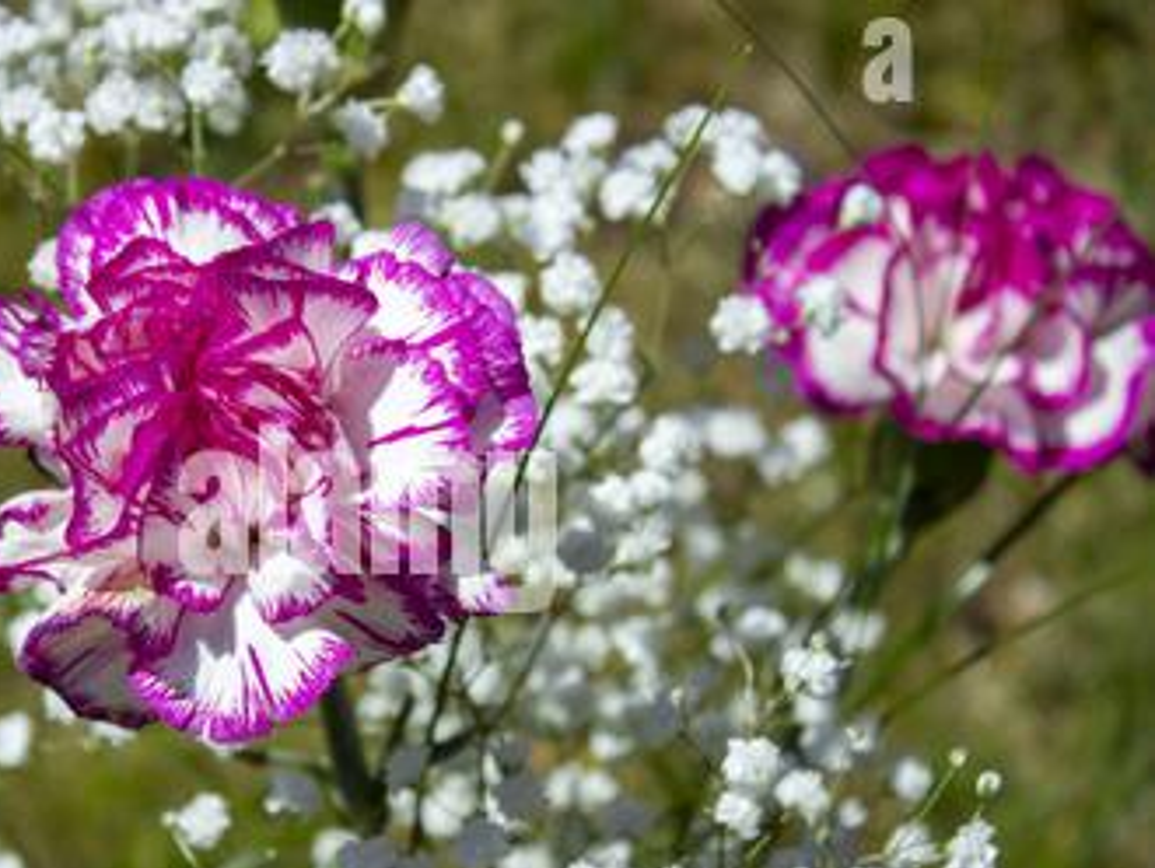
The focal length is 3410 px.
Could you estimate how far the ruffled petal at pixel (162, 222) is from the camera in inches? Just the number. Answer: 15.5
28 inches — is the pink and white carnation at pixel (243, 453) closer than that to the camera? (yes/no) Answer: yes
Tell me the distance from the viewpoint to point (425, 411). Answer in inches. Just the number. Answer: 14.9
